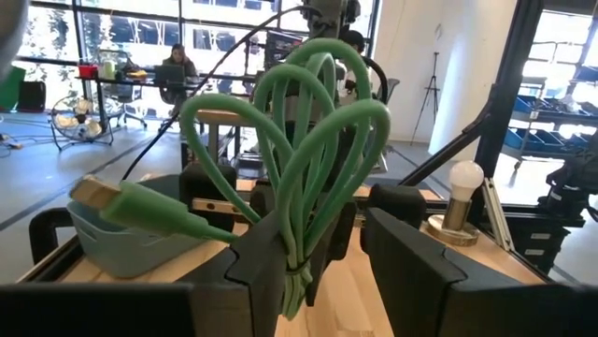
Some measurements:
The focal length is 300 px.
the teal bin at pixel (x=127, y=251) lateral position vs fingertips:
Left by 23.5 centimetres
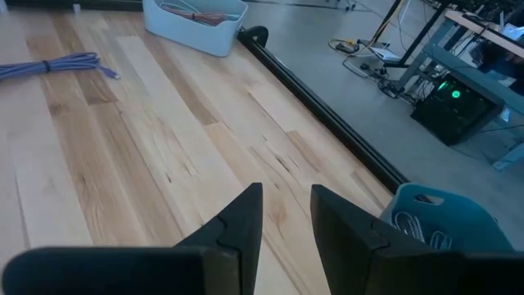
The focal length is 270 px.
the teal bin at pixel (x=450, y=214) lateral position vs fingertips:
Right by 25.2 centimetres
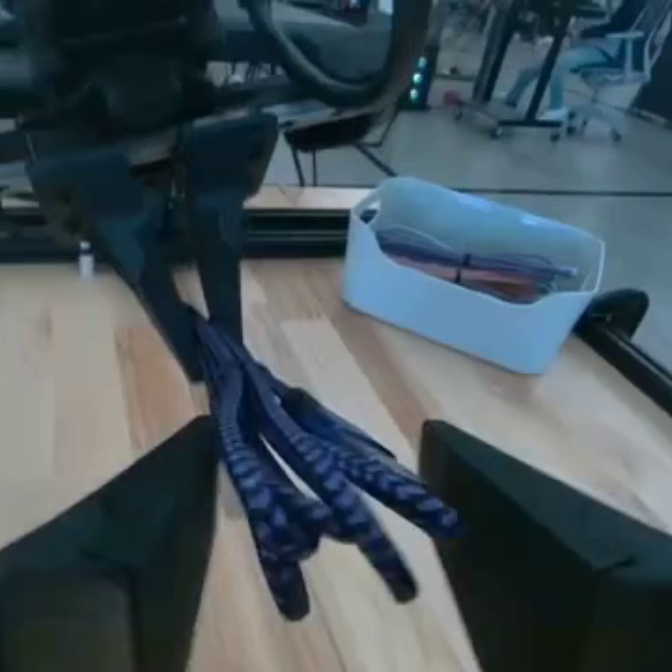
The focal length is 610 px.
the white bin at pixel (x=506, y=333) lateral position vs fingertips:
Right by 17.5 centimetres
